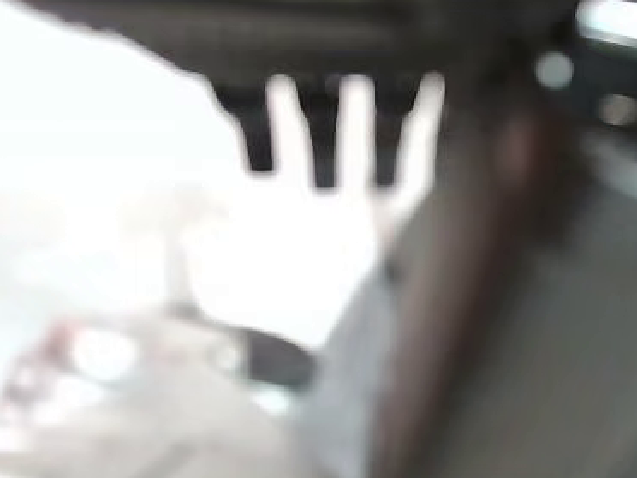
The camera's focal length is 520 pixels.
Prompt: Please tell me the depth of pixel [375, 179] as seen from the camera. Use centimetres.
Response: 16.6 cm

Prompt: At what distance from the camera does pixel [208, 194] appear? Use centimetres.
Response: 55.3 cm

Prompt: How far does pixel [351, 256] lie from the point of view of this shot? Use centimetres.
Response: 57.1 cm

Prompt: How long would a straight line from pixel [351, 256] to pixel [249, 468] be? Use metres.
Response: 0.471 m

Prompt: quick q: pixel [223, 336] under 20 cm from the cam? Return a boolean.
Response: false

